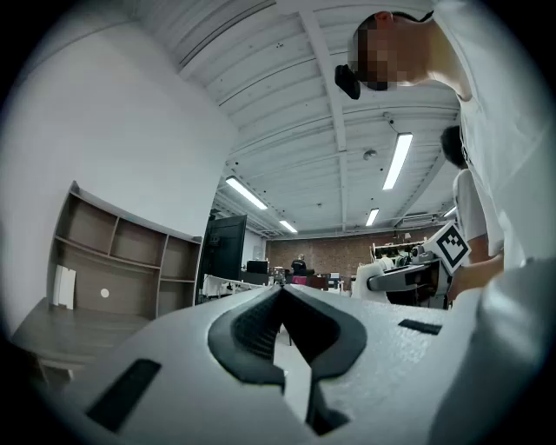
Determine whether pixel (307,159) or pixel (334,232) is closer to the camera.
Pretty sure it's pixel (307,159).

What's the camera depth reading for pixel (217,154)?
Somewhere near 4.2 ft.

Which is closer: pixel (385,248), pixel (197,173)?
Pixel (197,173) is nearer the lens.

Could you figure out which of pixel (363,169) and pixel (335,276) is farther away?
Pixel (335,276) is deeper.

